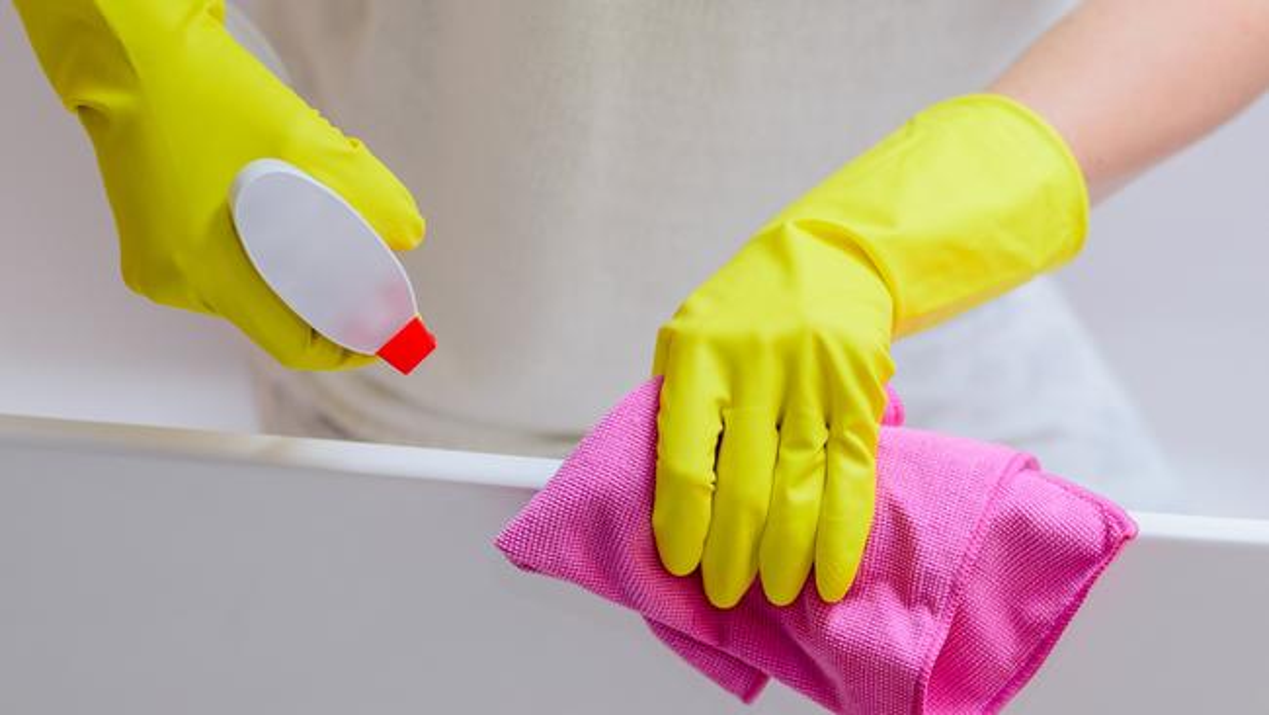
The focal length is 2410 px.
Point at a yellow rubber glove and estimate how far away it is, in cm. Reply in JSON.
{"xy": [836, 335], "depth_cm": 96.3}
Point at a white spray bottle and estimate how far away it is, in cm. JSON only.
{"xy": [328, 262], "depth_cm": 97.0}
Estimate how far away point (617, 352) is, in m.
1.314
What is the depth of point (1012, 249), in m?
1.070
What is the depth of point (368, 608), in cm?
104.7
